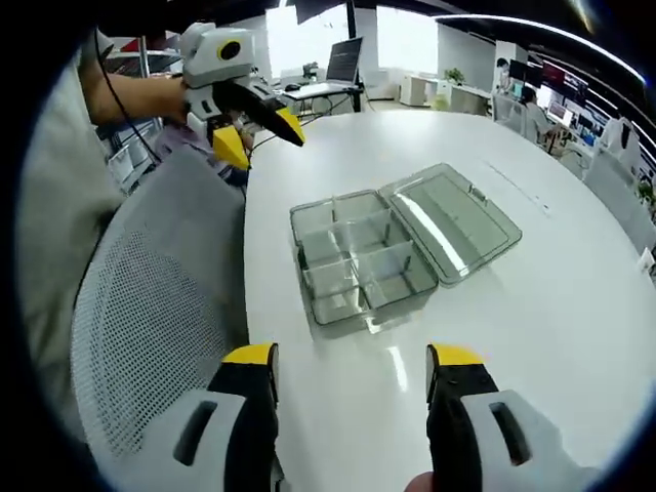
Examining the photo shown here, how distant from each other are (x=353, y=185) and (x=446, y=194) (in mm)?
176

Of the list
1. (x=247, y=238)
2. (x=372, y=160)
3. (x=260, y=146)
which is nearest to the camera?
(x=247, y=238)

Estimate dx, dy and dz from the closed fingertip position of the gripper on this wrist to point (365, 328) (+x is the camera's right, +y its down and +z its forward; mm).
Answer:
(10, 24, 80)

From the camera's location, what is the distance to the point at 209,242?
267 millimetres

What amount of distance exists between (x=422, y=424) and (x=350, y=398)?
74mm

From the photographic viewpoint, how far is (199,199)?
0.890ft

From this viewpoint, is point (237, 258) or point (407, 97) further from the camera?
point (407, 97)

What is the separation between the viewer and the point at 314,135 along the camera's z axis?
1.905 ft

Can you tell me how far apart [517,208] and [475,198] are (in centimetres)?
20.0

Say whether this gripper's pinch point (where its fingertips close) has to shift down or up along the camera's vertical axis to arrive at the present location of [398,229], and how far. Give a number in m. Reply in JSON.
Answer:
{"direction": "up", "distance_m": 0.078}

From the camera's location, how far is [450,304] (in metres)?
0.216

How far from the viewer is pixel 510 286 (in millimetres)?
220

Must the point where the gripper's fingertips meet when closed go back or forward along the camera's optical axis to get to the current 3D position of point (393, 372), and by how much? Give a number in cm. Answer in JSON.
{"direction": "forward", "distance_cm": 4.8}

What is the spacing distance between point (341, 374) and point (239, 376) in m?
0.131

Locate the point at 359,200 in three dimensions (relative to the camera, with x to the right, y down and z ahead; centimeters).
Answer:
(2.1, -6.5, 28.4)

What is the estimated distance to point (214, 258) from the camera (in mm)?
265

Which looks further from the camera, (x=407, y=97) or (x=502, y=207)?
(x=407, y=97)

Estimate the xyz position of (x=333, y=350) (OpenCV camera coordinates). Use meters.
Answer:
(-0.010, 0.098, 0.194)

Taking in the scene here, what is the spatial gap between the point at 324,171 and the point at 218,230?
0.776 ft

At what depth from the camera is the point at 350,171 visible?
41.4 centimetres

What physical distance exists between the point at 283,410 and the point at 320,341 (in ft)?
0.266

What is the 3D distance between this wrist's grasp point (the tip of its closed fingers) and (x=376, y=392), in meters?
0.085

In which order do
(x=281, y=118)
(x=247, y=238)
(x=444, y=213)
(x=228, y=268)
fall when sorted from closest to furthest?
(x=281, y=118), (x=444, y=213), (x=228, y=268), (x=247, y=238)

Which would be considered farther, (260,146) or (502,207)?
(260,146)

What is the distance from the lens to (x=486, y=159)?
1.528 feet

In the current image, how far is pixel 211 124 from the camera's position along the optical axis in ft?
0.468

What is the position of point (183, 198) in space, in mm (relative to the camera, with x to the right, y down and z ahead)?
(-230, -73, 243)
